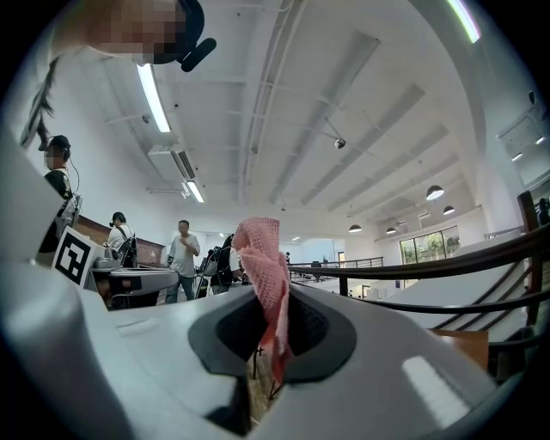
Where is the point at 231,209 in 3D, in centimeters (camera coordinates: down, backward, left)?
(-47.0, -521.5, 173.4)

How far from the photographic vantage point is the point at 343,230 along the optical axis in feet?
20.059

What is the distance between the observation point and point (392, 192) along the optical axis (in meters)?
4.181

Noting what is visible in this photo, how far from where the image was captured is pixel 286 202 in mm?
5728

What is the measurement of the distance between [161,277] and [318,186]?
16.641 ft

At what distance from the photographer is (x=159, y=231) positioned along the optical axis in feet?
12.825

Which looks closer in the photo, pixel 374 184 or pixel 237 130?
pixel 237 130

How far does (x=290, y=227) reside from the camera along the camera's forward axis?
5.690 m

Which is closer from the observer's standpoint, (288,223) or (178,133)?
(178,133)

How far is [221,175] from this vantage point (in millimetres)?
3753

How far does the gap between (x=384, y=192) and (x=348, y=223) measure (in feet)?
7.828

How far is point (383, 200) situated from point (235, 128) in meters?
5.997

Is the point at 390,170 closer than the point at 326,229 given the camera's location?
Yes

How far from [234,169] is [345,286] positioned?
374.8 centimetres

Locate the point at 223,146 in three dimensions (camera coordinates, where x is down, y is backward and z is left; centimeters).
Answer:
(-176.8, -275.8, 118.8)

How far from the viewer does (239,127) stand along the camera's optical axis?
235.2cm

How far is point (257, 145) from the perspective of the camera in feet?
8.945
